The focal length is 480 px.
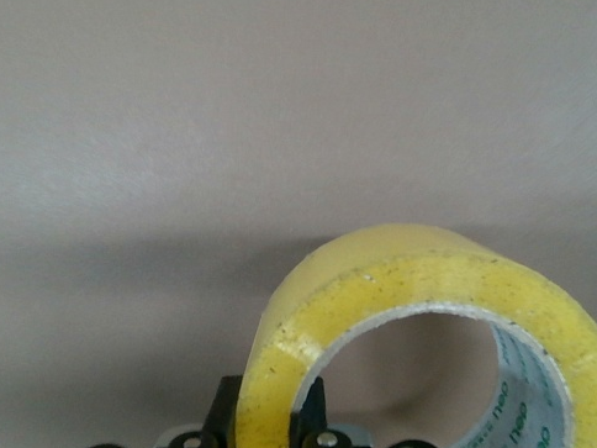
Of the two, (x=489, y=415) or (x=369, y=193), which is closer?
(x=489, y=415)

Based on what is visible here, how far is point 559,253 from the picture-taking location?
225 millimetres

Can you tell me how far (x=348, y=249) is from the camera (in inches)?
6.05

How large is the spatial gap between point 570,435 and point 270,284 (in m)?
0.134

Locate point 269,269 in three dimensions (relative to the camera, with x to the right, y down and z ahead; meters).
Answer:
(-0.014, 0.022, 0.228)

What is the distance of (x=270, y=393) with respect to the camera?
13.2 centimetres

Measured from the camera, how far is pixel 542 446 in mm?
147

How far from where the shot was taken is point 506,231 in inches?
8.97

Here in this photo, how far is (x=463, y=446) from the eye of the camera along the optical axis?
18.8cm

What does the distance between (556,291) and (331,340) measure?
2.50 inches

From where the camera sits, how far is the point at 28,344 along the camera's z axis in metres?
0.244

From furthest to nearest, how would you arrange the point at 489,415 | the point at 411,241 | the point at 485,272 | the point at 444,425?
1. the point at 444,425
2. the point at 489,415
3. the point at 411,241
4. the point at 485,272

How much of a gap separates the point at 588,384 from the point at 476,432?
65 millimetres

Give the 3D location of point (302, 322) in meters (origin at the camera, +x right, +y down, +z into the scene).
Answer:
(0.001, 0.027, 0.130)

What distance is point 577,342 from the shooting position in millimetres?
132

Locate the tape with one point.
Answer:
(437, 337)

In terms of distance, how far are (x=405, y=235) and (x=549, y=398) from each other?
0.222 feet

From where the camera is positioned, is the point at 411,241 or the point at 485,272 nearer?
the point at 485,272
